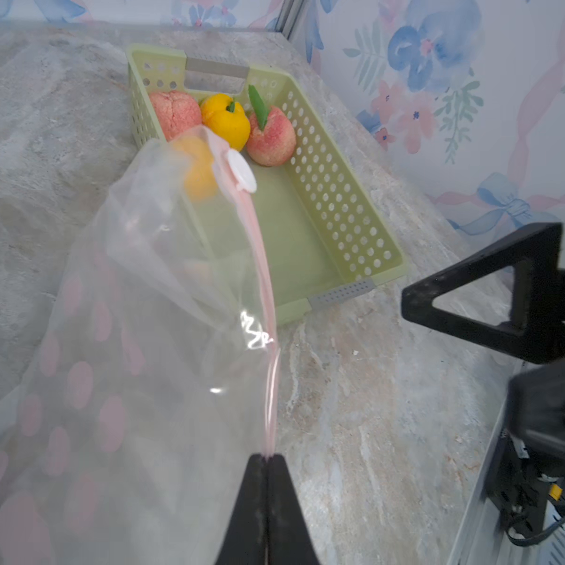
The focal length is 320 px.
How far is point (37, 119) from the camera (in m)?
0.33
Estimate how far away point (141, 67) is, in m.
0.33
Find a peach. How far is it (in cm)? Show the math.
Pixel: (272, 142)
Edge pixels: (246, 147), (293, 129)
Size in pixels = sqrt((293 - 246)^2 + (147 - 129)^2) = 50 px
Physical size: about 6.3 cm
Depth = focal length * physical size / size in pixels = 320 * 6.3 / 50 = 40.3 cm
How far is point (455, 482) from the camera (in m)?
0.34
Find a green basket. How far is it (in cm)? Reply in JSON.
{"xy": [332, 252], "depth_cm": 41.3}
